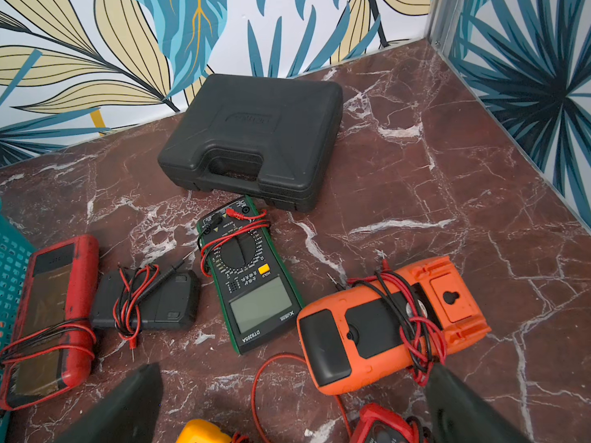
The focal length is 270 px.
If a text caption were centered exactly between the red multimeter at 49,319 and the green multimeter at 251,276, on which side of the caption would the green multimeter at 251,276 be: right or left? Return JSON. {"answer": "right"}
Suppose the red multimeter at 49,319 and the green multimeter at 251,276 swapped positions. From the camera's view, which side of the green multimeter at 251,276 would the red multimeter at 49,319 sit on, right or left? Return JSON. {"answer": "right"}
